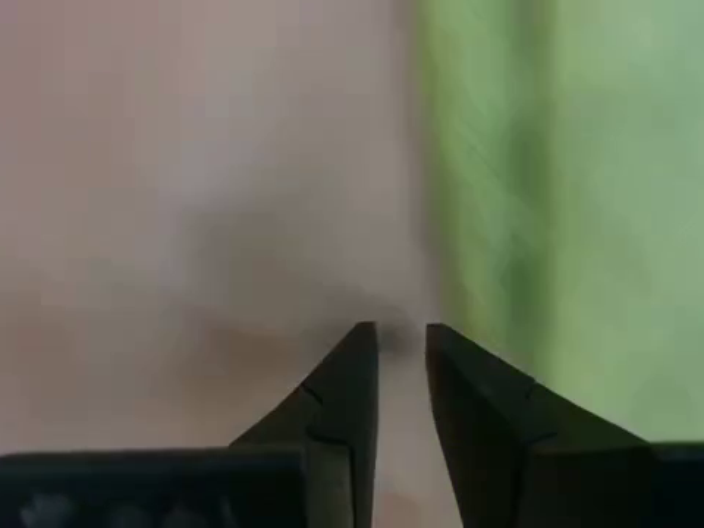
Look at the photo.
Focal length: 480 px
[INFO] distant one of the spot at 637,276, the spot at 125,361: The spot at 637,276
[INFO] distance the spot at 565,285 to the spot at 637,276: 0.9 inches
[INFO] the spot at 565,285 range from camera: 4.9 inches
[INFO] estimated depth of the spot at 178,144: 4.3 inches
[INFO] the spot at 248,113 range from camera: 4.3 inches
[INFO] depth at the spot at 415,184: 4.6 inches
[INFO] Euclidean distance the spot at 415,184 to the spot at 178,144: 2.2 inches
